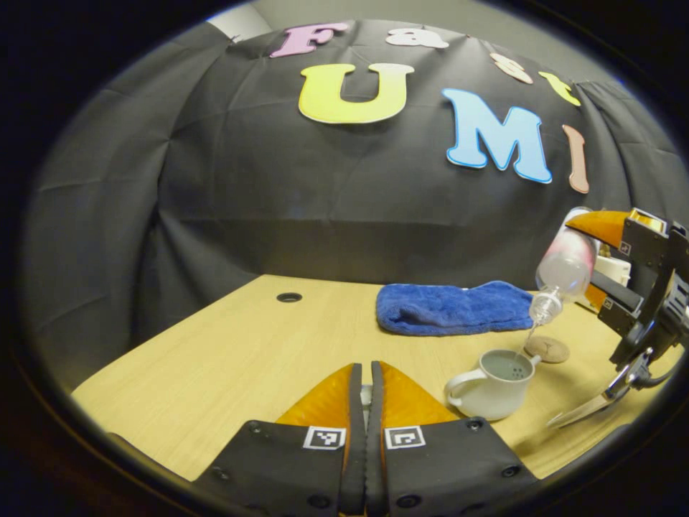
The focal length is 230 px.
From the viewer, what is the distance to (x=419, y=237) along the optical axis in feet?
1.917

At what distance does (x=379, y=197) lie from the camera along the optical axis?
22.50 inches

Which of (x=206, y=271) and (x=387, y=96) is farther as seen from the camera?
(x=206, y=271)

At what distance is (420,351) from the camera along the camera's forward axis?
1.011 ft

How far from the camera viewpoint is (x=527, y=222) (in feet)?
1.729

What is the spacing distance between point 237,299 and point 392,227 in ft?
1.419

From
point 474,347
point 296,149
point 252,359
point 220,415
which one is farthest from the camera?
point 296,149

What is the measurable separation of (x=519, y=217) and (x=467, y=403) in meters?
0.624

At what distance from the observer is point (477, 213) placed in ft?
1.800

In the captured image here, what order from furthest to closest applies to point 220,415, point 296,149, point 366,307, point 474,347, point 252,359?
point 296,149 > point 366,307 > point 474,347 > point 252,359 > point 220,415

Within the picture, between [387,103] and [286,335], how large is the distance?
0.681m

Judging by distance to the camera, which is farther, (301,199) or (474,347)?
(301,199)

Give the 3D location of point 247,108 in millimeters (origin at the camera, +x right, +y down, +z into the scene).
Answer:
(-309, -521, 513)

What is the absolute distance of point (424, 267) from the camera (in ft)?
1.981

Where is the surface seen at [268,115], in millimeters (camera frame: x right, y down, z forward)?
(-232, -475, 524)

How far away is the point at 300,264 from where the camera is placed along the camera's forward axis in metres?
0.645

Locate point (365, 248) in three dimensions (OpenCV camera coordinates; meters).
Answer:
(0.056, -0.030, 0.609)

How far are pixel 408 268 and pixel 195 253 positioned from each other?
0.646m

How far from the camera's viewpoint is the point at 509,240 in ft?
1.806

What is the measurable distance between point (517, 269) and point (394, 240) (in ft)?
1.368

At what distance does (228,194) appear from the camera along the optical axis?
579 millimetres

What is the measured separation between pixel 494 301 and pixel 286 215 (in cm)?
56.4

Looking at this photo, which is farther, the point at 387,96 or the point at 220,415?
the point at 387,96
